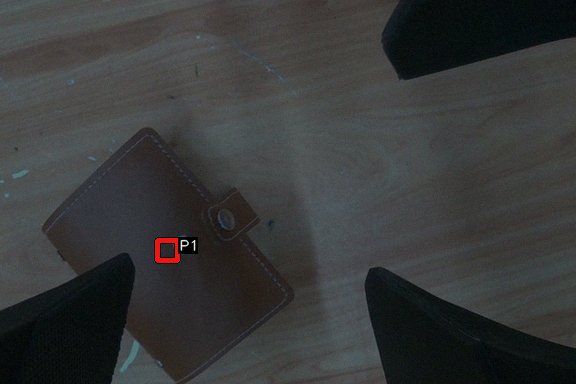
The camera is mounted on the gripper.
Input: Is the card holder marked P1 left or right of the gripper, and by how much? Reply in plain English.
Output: Estimate: 3.9 cm left.
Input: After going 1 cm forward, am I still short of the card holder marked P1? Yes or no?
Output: yes
